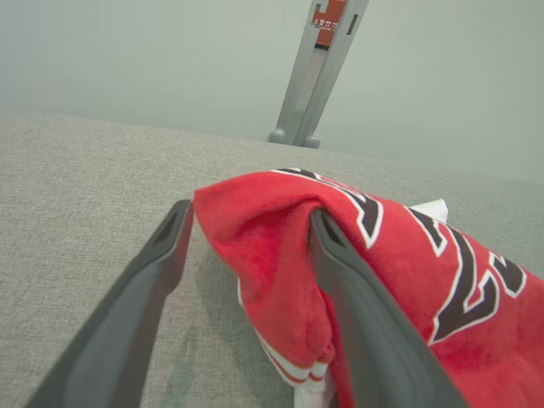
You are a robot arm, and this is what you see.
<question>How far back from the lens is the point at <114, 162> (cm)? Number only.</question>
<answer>25.2</answer>
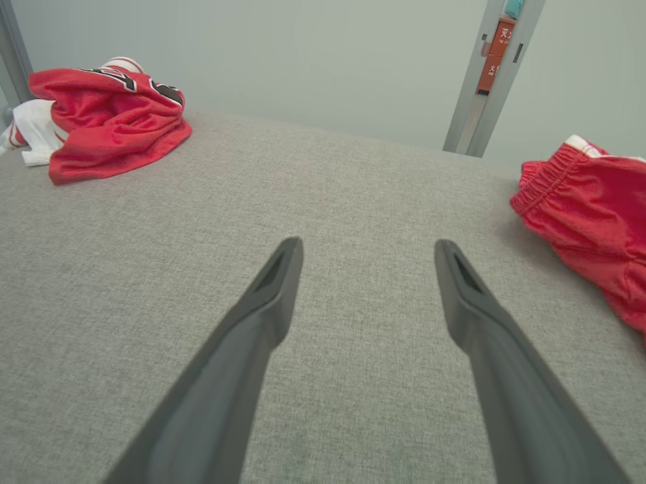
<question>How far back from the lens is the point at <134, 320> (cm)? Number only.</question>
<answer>20.2</answer>
